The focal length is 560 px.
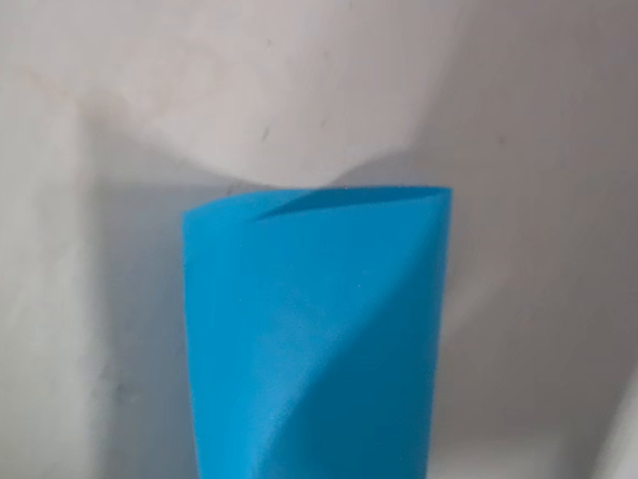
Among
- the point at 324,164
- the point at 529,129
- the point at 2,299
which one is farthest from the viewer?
the point at 529,129

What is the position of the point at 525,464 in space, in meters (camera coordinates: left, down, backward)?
(-0.047, 0.050, -0.137)

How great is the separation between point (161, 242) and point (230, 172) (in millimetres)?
13

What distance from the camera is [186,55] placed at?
7.0 cm

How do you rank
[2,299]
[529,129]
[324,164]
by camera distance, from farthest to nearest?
[529,129]
[324,164]
[2,299]

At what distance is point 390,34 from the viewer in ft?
0.288

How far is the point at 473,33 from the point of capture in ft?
0.321

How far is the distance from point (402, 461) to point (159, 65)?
8.2cm

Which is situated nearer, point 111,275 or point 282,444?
point 111,275

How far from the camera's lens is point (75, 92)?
63 millimetres

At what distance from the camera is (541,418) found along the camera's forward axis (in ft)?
0.448

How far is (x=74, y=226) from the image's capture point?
66 millimetres

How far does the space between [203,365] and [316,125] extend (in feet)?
0.122

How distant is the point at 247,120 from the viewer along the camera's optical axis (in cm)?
7.6

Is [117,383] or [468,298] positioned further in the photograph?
[468,298]

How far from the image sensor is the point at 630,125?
5.12 inches

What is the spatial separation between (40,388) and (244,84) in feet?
0.152

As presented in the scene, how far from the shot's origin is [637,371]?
0.156 meters

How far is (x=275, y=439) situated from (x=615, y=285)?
9.1 centimetres

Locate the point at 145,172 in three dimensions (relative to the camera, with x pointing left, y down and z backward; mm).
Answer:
(23, -8, -70)

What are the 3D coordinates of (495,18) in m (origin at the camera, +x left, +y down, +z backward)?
(-0.028, -0.033, -0.100)

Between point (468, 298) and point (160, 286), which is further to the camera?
point (468, 298)
